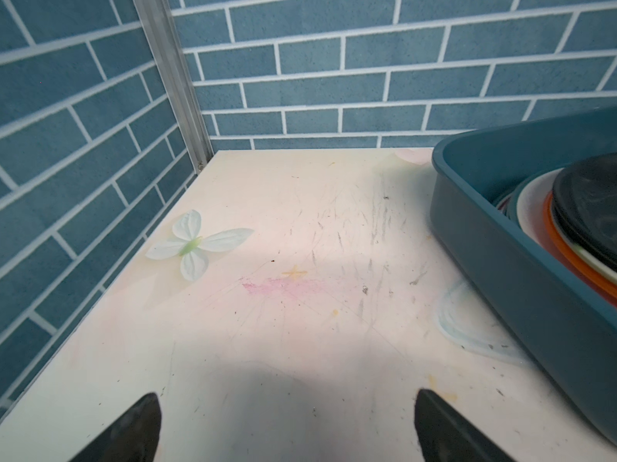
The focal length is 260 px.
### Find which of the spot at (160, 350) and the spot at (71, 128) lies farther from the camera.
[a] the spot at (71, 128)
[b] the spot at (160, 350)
[a]

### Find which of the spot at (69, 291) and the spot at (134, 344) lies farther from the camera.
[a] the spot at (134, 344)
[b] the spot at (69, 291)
[b]

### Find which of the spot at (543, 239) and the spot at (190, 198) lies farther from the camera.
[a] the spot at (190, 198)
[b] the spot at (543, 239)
[a]

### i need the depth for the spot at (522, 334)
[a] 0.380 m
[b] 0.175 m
[b]

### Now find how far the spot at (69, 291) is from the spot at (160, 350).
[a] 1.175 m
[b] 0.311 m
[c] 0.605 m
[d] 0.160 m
[d]

